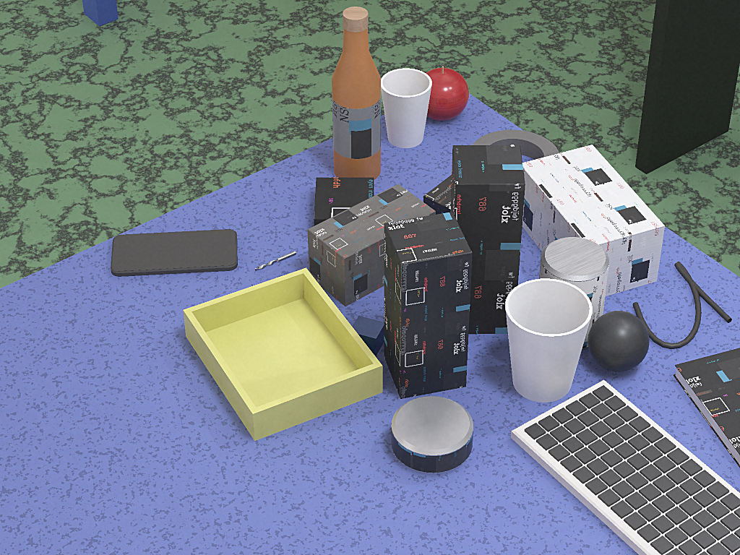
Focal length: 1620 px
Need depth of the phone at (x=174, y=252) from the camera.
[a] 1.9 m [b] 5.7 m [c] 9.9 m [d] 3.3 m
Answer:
[a] 1.9 m
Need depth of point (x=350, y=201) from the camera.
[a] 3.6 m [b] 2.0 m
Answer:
[b] 2.0 m
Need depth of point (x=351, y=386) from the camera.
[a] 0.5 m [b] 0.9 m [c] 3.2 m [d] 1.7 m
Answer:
[d] 1.7 m
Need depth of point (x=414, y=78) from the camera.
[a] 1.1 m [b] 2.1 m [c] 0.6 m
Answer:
[b] 2.1 m
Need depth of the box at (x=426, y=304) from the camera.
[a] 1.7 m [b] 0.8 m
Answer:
[a] 1.7 m
